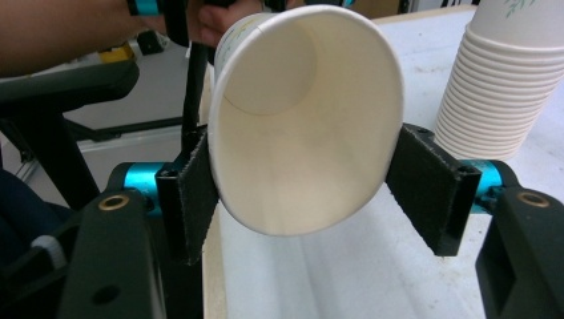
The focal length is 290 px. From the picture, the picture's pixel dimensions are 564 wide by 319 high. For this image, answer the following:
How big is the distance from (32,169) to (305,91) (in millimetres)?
1637

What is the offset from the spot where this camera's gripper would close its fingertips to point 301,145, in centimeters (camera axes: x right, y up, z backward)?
(0.0, 1.3, -2.1)

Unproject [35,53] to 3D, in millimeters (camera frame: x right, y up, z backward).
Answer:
(-248, 106, -289)

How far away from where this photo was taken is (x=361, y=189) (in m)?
0.111

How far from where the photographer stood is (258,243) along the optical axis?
0.213m

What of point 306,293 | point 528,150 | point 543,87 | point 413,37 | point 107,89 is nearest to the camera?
point 306,293

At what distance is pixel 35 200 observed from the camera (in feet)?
0.959

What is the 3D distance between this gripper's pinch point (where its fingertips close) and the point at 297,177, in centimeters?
0.9

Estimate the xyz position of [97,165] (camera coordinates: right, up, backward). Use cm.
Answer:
(-83.9, -2.9, -131.1)

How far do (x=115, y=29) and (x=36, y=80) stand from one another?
0.602 ft

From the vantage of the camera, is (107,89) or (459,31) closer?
(107,89)

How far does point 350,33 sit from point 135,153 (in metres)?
1.454

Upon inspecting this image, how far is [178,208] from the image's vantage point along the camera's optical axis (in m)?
0.072

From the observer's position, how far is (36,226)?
10.62 inches

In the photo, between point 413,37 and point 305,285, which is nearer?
point 305,285

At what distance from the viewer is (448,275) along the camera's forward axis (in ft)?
0.599

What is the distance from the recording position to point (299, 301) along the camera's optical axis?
18.0 cm

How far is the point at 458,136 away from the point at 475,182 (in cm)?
21.0

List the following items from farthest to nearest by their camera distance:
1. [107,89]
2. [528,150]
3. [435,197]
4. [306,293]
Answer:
[107,89]
[528,150]
[306,293]
[435,197]

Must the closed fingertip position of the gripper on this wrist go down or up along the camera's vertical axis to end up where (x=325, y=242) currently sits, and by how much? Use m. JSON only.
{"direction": "down", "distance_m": 0.054}

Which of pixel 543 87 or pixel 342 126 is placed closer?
pixel 342 126

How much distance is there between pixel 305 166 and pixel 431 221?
0.055 metres

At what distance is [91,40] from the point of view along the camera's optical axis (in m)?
0.286

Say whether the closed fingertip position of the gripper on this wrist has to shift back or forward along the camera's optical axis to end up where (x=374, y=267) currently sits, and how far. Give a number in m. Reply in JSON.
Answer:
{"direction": "forward", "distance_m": 0.079}

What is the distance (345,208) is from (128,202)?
75 mm

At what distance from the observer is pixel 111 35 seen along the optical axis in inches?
11.21

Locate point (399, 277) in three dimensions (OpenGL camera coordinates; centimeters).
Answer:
(7.6, -7.6, -18.5)
